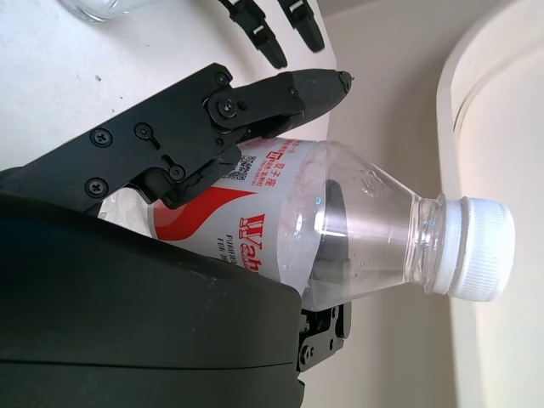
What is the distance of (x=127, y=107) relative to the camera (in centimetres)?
30.3

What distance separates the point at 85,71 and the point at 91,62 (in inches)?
0.43

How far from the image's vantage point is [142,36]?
0.32 m

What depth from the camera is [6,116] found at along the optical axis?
0.22 metres

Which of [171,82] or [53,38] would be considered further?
[171,82]

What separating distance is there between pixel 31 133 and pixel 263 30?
299 millimetres

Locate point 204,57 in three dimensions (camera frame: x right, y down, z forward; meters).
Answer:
(-0.091, -0.179, 0.405)

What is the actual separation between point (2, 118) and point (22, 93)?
23 mm

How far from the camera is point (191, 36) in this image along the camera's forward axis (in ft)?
1.26

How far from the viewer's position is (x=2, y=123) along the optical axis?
0.700ft

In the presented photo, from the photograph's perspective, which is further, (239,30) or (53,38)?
(239,30)

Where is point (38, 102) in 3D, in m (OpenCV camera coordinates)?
(-0.170, -0.072, 0.234)

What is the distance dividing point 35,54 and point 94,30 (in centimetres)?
6.0

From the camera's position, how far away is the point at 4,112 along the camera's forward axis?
0.21 meters

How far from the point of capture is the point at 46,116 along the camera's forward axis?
9.40 inches

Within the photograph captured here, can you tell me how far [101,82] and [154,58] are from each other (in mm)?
73

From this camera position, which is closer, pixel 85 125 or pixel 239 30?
pixel 85 125

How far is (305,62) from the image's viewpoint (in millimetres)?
735

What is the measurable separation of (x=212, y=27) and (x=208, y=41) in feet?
0.07

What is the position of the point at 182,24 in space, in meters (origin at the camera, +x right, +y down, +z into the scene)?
(-0.108, -0.201, 0.369)

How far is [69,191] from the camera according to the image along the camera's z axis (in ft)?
0.22
